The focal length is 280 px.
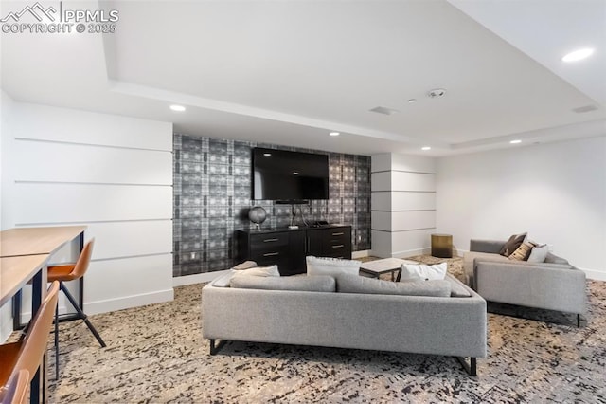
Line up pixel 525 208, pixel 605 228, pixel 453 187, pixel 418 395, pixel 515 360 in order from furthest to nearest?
pixel 453 187 → pixel 525 208 → pixel 605 228 → pixel 515 360 → pixel 418 395

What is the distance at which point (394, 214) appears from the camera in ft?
20.4

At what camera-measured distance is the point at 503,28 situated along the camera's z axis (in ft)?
5.28

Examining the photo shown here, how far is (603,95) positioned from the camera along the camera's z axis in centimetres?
271

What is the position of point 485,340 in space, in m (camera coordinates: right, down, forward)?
(1.36, 1.03, 2.09)

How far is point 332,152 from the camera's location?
6.07 meters

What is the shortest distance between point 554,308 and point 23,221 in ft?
18.5

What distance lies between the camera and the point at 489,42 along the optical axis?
6.59ft

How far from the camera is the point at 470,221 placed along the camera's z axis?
629cm

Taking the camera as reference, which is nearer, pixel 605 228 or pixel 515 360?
pixel 515 360

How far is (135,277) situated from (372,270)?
2.95 metres

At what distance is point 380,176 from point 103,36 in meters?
5.51

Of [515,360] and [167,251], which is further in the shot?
[167,251]

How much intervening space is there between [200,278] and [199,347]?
209cm

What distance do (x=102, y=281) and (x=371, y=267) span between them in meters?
3.27

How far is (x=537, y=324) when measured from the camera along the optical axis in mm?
3025

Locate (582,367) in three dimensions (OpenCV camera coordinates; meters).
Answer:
(2.25, 1.33, 2.26)

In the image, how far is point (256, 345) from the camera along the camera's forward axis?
2.61m

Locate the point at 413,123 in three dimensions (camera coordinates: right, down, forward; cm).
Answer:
(165, -117, 421)

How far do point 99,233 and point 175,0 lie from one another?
280 centimetres

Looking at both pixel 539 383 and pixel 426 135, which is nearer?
pixel 539 383

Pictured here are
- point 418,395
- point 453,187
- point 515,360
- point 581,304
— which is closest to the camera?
point 418,395

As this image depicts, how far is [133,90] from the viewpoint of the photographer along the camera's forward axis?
2.73 metres
